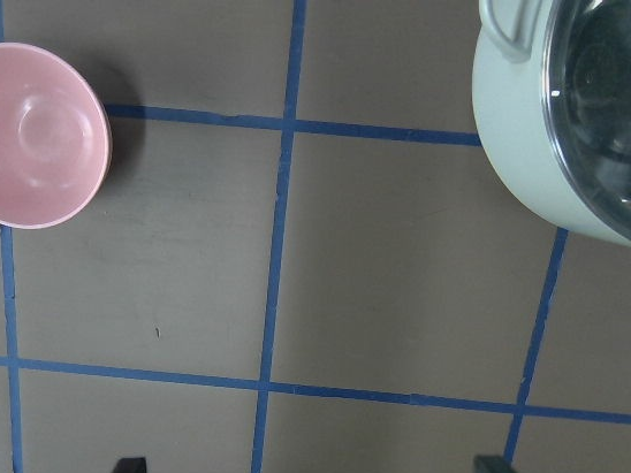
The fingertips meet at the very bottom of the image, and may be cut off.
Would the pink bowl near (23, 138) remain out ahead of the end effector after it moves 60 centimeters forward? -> No
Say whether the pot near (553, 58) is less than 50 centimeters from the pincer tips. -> Yes
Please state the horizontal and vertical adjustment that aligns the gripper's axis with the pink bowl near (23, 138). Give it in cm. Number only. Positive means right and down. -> -21.1, -14.2
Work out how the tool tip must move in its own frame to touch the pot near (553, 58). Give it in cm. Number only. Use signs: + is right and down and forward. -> 15.1, -16.7, 15.8
